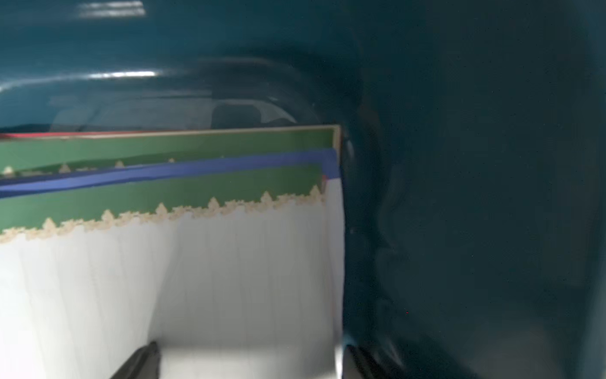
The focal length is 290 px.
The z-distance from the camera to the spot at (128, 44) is 0.073 meters.
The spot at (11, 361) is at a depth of 0.076 meters.
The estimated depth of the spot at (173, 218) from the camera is 0.082 meters.
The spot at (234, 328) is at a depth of 0.092 meters.
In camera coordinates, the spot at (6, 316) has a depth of 0.074 meters.
